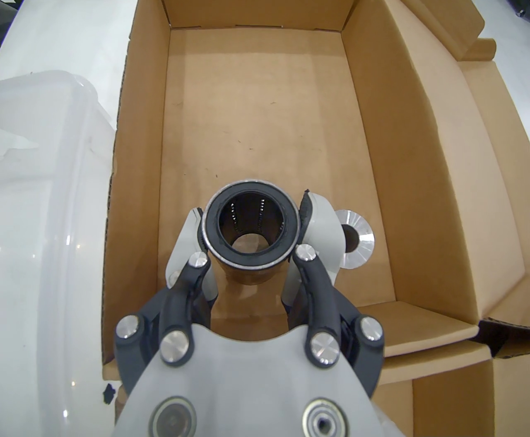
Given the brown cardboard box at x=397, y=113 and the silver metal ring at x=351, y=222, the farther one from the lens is the brown cardboard box.
